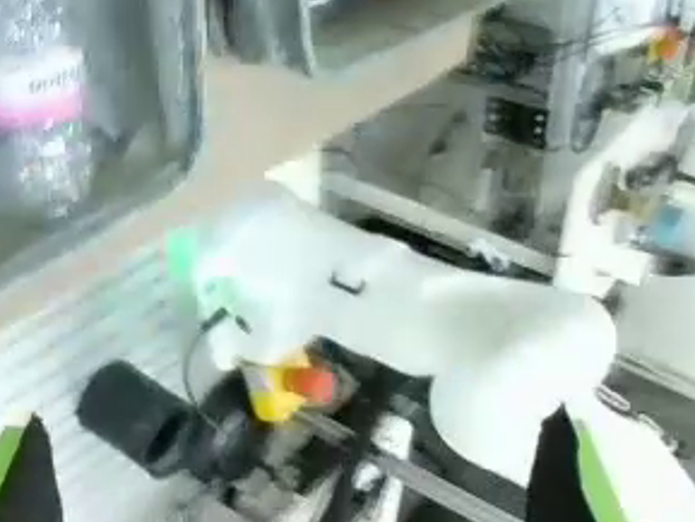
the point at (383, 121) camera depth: 101.3 inches
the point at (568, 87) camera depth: 70.7 inches
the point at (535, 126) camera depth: 74.2 inches
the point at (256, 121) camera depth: 25.3 inches
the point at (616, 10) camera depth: 65.6 inches
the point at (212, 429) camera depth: 39.2 inches
